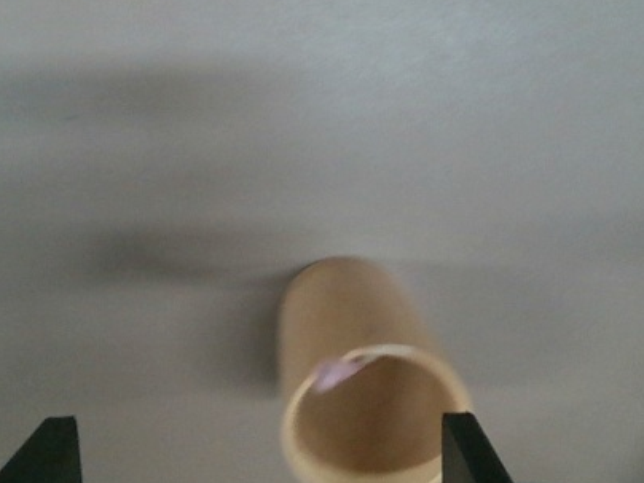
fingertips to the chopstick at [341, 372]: 10.1 cm
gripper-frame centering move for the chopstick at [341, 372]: 2.8 cm to the right; 2.5 cm down
